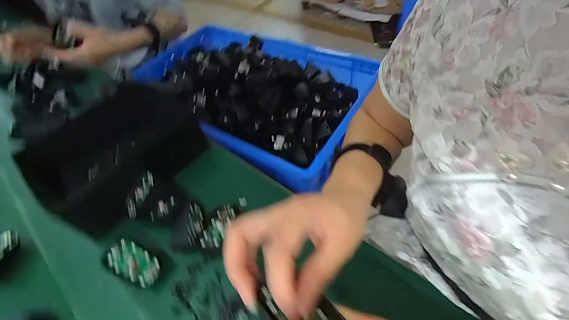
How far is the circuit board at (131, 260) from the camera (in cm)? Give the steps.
Endpoints: (108, 248), (157, 279)
Physical size: about 7.5 cm
Size in the image = sqrt((157 - 108)^2 + (279 - 248)^2) = 58 px
Focal length: about 260 px
Depth = focal length * physical size / size in the image = 260 * 7.5 / 58 = 33.6 cm
